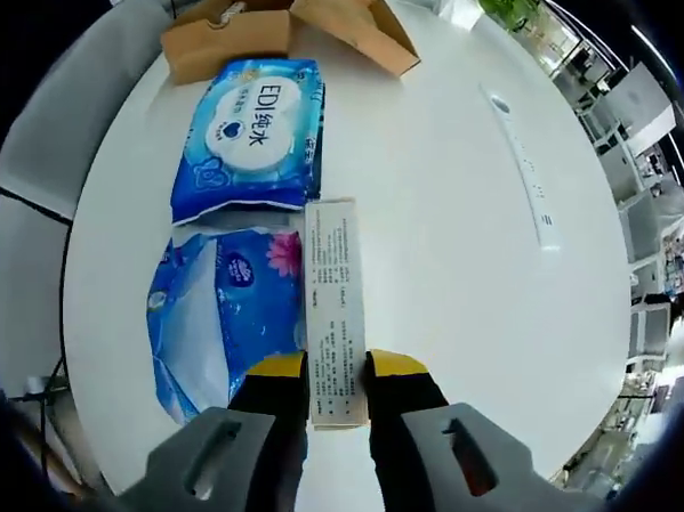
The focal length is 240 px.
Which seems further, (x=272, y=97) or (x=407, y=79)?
(x=407, y=79)

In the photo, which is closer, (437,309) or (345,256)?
(345,256)

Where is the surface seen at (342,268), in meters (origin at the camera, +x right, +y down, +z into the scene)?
(0.000, 0.006, 0.124)

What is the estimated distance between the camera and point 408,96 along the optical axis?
0.796ft

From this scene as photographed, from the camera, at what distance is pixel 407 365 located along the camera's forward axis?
0.089 m

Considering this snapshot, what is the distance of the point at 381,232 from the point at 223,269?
126mm

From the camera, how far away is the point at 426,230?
0.659 feet

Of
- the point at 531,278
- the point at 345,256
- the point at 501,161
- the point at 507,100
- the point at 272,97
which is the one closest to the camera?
the point at 345,256

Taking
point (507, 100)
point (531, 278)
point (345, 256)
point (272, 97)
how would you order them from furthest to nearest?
point (507, 100) → point (531, 278) → point (272, 97) → point (345, 256)

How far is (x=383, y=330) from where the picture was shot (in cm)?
17.7

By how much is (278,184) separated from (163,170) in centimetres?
13.9

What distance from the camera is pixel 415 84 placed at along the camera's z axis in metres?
0.252

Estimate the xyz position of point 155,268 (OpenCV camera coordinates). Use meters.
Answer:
(-0.156, 0.012, 0.158)

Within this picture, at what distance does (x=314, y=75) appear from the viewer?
0.179 m

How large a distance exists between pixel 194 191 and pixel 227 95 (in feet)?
0.336

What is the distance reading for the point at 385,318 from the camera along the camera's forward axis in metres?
0.179

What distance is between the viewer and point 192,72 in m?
0.187

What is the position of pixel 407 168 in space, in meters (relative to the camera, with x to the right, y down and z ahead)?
(0.062, -0.083, 0.214)

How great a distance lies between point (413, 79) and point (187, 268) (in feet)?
1.124

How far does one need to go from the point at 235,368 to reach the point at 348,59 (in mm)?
360

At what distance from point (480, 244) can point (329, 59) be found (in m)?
0.295

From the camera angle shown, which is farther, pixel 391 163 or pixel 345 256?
pixel 391 163

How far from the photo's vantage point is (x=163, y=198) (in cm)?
17.2
